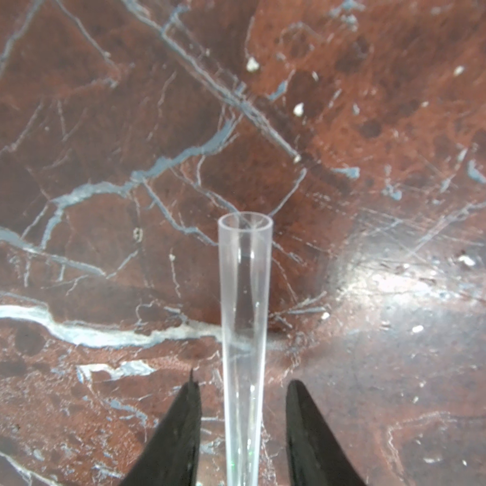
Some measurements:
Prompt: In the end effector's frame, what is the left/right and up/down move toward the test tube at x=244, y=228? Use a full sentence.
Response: To point right at the test tube at x=244, y=228, I need to shift 0.1 cm right and 5.3 cm up.

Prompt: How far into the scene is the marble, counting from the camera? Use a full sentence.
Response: The marble is at a depth of 8.0 cm.

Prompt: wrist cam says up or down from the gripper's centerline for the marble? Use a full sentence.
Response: Aiming the end effector at the marble requires, in the camera image, a move up.

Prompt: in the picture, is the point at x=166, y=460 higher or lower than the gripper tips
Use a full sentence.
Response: The point at x=166, y=460 is lower in the picture.

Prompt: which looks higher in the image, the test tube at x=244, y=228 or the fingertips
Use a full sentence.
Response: The test tube at x=244, y=228 is higher in the image.

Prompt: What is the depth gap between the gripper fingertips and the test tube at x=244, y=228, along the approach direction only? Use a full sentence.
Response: Counting only the direction the gripper points, the test tube at x=244, y=228 is ahead of the jaw tips by 1.4 cm.

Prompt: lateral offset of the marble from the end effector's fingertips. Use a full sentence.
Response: The lateral move that lines the hand up with the marble is 5.2 cm left.

